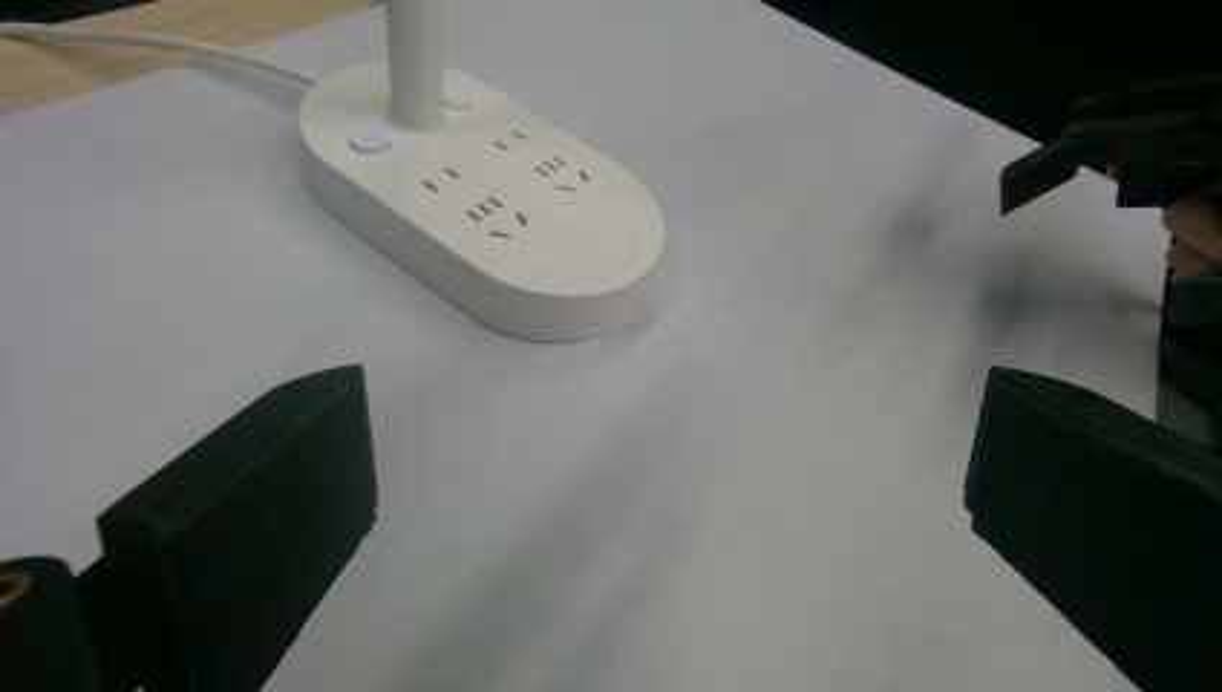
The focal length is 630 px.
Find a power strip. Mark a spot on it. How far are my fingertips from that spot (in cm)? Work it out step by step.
Where the fingertips would meet: at (664, 387), depth ≈ 11.4 cm
Power strip: at (494, 206), depth ≈ 26.1 cm
Ahead = object depth - fingertip depth = 26.1 - 11.4 = 14.7 cm
Right of the fingertips ≈ -5.8 cm
Down from the fingertips ≈ -6.6 cm
Distance = sqrt(ahead^2 + right^2 + down^2) = sqrt(14.7^2 + (-5.8)^2 + (-6.6)^2) = 17.1 cm
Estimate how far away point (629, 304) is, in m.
0.267
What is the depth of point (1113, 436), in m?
0.069
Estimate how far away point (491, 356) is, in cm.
25.2
